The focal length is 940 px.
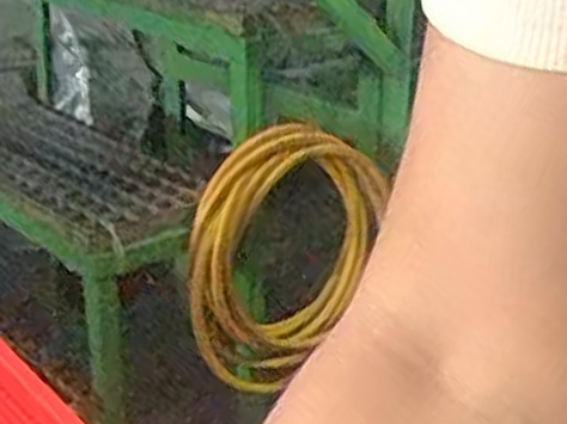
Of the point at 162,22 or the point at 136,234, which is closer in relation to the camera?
the point at 136,234

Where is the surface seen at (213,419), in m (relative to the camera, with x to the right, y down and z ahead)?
(-0.104, 0.309, 1.377)

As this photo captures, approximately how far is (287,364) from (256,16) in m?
0.545

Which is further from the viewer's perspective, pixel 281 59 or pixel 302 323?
pixel 302 323

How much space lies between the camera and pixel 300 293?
1.472 meters

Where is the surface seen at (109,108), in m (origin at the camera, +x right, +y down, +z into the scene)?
(-0.406, -0.242, 2.191)

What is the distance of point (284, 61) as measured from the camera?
1325 mm

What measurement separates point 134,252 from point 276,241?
265 millimetres

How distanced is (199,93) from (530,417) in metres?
1.845

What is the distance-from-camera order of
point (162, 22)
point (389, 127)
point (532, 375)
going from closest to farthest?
point (532, 375), point (389, 127), point (162, 22)

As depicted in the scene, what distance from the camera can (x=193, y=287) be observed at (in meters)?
1.278

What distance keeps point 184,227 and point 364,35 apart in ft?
1.260

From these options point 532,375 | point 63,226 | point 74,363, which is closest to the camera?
point 532,375

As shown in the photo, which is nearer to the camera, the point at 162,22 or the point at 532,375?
the point at 532,375

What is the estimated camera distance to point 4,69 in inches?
86.45

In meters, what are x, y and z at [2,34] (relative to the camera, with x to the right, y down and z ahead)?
(-0.675, -0.428, 2.268)

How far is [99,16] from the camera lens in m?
2.304

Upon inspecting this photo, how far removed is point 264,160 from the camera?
128.5 centimetres

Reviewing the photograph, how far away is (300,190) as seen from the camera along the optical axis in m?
1.409

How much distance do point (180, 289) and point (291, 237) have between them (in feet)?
0.729

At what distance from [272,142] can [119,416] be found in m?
0.428

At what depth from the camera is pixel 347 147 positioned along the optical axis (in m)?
1.358

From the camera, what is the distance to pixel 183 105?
79.53 inches
